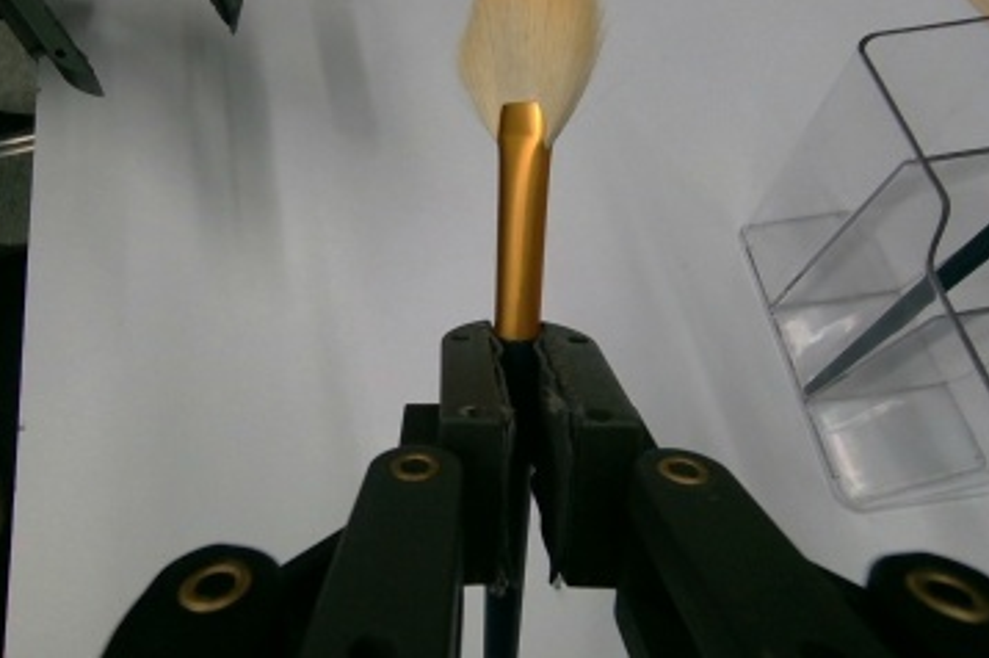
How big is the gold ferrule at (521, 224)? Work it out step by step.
True size ≈ 3.6 cm
Edges: (520, 338), (524, 104)
Size in the image = √((524 − 520)² + (338 − 104)²) = 234 px
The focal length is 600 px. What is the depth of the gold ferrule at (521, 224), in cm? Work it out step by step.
Depth = focal length × true size / size in the image = 600 × 3.6 / 234 = 9.2 cm
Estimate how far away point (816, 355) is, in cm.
22.3
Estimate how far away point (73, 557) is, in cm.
23.4
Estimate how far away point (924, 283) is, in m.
0.165
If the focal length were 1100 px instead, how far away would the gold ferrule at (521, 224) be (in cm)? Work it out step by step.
Depth = focal length × true size / size in the image = 1100 × 3.6 / 234 = 16.9 cm
